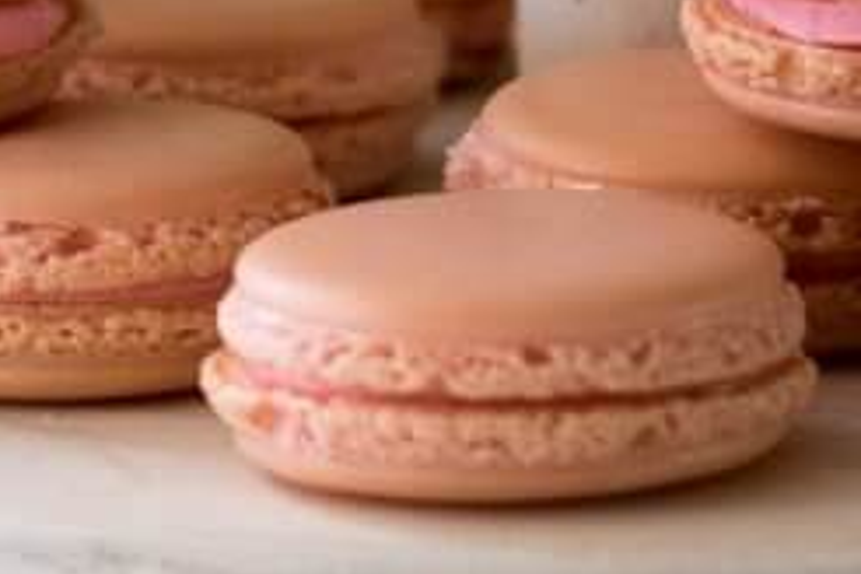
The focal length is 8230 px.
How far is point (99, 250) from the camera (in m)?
0.695
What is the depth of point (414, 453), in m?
0.665
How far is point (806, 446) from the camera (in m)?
0.688
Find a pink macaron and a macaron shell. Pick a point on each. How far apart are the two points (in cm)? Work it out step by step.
Pink macaron: at (509, 351), depth ≈ 66.4 cm
Macaron shell: at (502, 439), depth ≈ 66.4 cm
Gap across the image ≈ 0.7 cm
Depth gap = 66.4 − 66.4 = 0.0 cm
Straight-line distance = √(gap across the image² + depth gap²) = √(0.7² + 0.0²) = 0.7 cm
